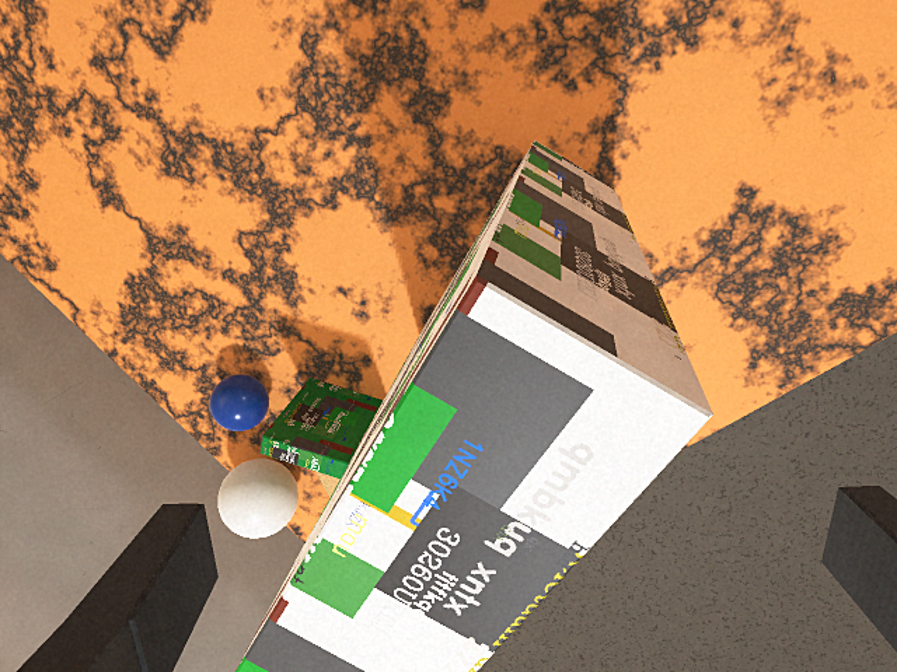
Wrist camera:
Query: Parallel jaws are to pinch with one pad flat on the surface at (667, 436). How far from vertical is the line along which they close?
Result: 0°
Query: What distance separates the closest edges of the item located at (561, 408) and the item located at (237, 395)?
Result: 11.6 centimeters
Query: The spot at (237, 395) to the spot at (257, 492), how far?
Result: 7.0 centimeters
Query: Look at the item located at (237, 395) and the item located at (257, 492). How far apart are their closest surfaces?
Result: 2.7 centimeters
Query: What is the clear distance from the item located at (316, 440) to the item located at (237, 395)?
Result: 2.3 centimeters
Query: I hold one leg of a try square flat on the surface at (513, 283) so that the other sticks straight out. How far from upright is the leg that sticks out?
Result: 90°
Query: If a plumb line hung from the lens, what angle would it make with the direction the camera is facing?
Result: 25°
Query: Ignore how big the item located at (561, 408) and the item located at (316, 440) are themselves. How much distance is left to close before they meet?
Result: 5.7 centimeters
